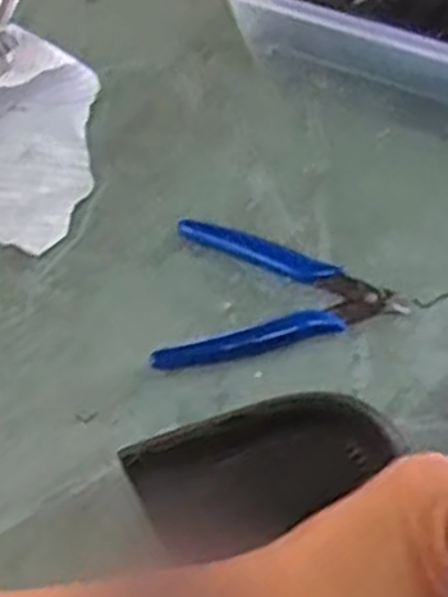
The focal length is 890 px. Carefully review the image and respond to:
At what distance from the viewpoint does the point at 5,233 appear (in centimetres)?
49.7

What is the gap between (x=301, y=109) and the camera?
53.1 cm

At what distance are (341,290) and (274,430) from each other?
9.3 cm

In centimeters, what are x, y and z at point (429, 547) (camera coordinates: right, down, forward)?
(5.5, 6.7, 23.7)

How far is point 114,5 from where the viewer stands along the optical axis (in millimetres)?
620

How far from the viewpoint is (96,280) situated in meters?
0.471

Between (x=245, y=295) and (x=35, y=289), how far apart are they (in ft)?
0.364

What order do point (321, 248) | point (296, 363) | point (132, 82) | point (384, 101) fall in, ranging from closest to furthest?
point (296, 363)
point (321, 248)
point (384, 101)
point (132, 82)

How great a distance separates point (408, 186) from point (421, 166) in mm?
16

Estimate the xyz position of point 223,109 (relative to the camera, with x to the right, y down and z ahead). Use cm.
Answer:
(0.0, -11.7, 54.6)

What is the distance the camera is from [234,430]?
380 mm

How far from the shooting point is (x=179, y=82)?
1.871ft

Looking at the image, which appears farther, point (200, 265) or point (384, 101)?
point (384, 101)

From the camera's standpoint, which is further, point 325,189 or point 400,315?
point 325,189

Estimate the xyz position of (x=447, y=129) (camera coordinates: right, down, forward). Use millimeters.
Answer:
(129, -98, 502)

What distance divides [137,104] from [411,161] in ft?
0.579

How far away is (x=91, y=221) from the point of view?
1.619 feet

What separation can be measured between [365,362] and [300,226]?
0.092 m

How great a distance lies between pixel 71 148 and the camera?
20.37 inches

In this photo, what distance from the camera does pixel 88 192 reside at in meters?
0.504

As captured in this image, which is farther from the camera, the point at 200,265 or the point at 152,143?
the point at 152,143

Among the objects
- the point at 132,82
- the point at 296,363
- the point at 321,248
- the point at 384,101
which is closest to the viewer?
the point at 296,363

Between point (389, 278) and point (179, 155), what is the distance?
0.151m
